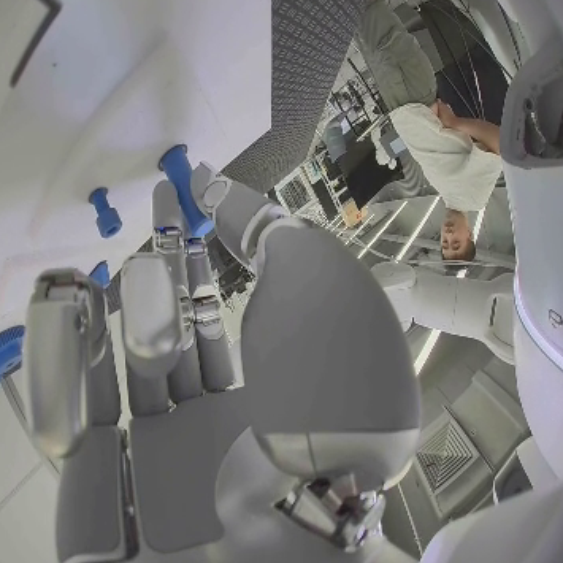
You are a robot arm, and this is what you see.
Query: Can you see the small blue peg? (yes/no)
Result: yes
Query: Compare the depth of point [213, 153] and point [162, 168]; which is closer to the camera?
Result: point [162, 168]
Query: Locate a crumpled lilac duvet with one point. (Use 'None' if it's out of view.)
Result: None
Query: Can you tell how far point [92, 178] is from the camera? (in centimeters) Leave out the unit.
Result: 7
